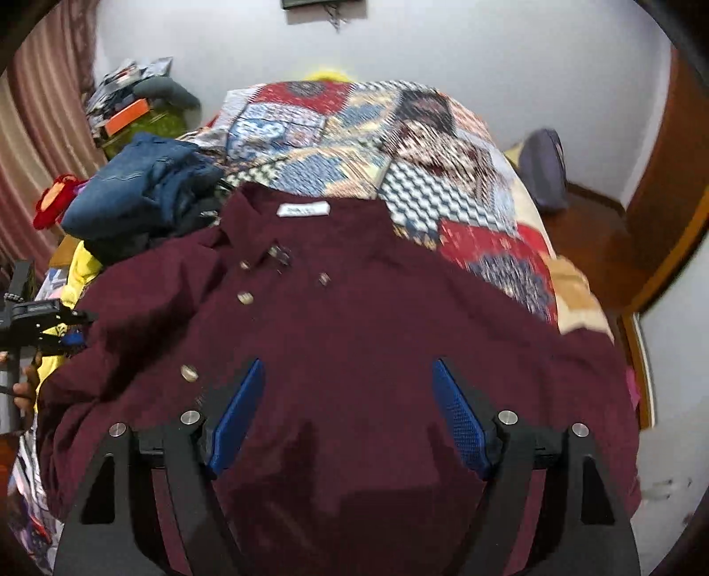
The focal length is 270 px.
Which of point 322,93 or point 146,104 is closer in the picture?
point 322,93

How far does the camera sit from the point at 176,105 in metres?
1.14

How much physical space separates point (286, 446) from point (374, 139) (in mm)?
517

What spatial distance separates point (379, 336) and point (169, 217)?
0.31m

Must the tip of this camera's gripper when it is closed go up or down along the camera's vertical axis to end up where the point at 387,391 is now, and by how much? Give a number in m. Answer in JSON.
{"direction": "down", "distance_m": 0.033}

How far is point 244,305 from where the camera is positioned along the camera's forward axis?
0.23m

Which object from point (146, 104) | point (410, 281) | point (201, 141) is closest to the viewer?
point (410, 281)

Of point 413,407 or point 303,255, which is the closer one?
point 413,407

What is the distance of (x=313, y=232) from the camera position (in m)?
0.29

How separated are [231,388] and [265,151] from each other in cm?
60.6

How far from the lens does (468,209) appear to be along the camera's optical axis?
0.36 m

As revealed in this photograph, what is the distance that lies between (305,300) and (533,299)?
0.838ft

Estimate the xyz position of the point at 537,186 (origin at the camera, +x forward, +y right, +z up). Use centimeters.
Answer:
(105.0, 96.7, 53.9)

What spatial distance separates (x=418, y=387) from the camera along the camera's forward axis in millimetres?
189

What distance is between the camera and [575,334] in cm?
21.2

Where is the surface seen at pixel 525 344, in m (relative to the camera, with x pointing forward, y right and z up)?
(0.215, 0.169, -0.047)

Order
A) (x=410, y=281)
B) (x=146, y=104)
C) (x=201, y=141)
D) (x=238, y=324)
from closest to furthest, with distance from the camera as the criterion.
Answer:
(x=238, y=324) < (x=410, y=281) < (x=201, y=141) < (x=146, y=104)

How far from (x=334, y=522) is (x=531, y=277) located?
32.5 centimetres

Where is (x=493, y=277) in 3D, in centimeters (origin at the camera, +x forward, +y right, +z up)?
(29.0, 17.6, 2.0)

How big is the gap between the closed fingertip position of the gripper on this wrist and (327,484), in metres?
0.07

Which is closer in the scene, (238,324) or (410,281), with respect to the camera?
(238,324)

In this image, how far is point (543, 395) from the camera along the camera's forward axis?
18.2 centimetres

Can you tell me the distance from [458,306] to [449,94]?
139.3 cm

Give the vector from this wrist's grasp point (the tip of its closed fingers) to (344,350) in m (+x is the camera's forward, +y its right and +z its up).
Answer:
(0.078, -0.002, -0.007)

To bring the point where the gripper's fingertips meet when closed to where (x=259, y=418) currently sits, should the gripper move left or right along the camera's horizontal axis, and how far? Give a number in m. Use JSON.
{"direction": "left", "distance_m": 0.057}

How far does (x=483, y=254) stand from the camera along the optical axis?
31.0cm

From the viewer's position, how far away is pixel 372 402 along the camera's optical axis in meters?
0.18
